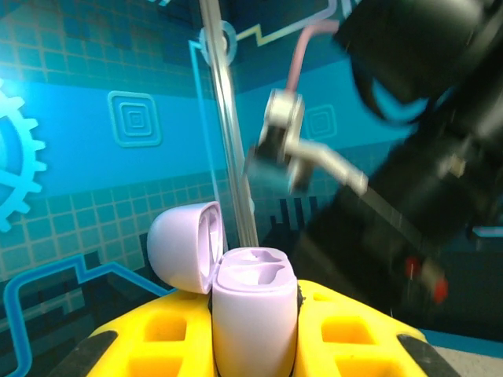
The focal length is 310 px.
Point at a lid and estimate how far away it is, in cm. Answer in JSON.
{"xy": [185, 235], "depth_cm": 7.0}
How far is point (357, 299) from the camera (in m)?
0.156
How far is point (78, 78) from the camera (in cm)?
55.9
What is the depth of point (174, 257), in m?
0.070
